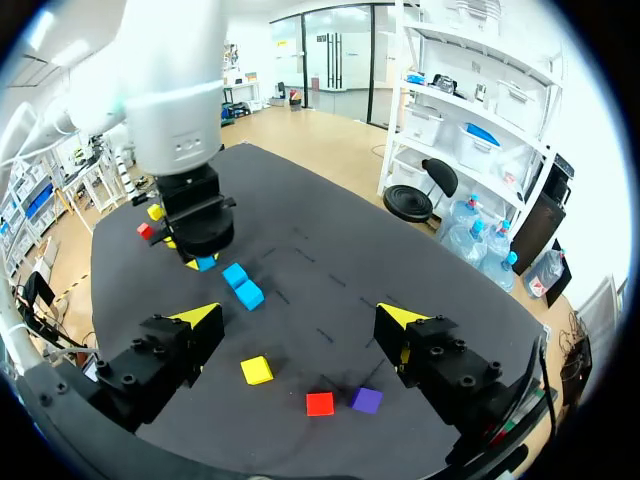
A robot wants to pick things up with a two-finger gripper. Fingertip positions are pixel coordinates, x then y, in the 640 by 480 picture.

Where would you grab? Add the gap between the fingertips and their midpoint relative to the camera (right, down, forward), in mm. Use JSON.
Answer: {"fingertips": [[242, 314], [257, 282]], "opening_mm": 60, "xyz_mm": [-87, 101, 311]}

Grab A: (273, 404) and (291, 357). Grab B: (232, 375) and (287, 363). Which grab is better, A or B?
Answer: B

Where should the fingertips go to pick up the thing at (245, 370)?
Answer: [[241, 377], [278, 366]]

